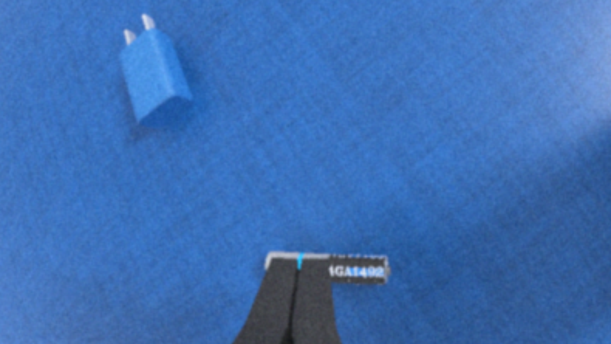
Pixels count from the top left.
Query: To center the gripper on the battery, go left or right?
Result: Right
Query: How far sideways, vertically and forward or back is the plug from the tool tip in inches?
Result: Left by 2.8 in, up by 1.3 in, forward by 3.2 in
Query: my fingertips and pixel <341, 278>, less than 4 in apart? Write 1 for yes and 0 for no.
Result: 1
Query: How much more forward travel do the fingers need to be level with pixel <345, 183> in inches?
Result: 2.4 in
Query: Does the TCP fall short of the battery after 3.4 in along its heading? Write 1 for yes and 0 for no.
Result: 0
Query: How close are the fingertips to pixel <167, 51>, distance-wise in inches?
Result: 4.9 in
Query: Horizontal alignment with pixel <345, 183> requires moving which way, left or right?
Result: Right
